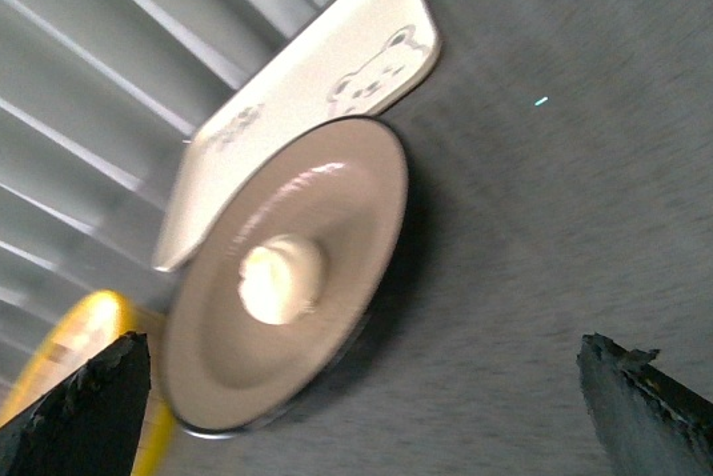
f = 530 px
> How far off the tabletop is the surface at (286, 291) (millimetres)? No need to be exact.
It's 45 mm up.
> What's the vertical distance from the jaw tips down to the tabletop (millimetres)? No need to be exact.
The tips are 142 mm up.
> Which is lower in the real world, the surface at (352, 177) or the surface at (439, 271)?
It's the surface at (439, 271).
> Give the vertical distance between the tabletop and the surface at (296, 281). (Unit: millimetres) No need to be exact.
Its height is 43 mm.
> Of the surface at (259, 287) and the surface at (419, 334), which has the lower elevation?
The surface at (419, 334) is lower.
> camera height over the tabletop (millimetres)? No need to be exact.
It's 209 mm up.
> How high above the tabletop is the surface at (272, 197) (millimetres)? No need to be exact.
Its height is 37 mm.
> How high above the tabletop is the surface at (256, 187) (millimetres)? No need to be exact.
It's 47 mm up.
